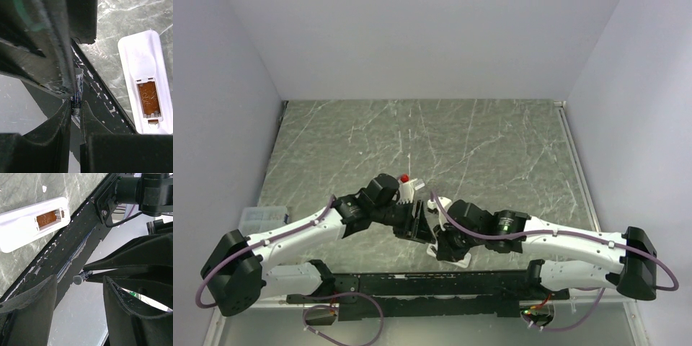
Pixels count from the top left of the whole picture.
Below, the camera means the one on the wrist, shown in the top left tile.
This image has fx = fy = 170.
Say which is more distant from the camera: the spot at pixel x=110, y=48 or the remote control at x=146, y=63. spot at pixel x=110, y=48
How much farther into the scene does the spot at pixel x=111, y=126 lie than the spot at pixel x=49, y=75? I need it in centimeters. 18.6
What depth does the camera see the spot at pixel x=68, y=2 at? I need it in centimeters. 10.3
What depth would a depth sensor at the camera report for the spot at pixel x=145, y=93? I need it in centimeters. 22.0
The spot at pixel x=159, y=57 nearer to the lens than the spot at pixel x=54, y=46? No
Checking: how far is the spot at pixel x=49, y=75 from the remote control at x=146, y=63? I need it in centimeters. 15.4
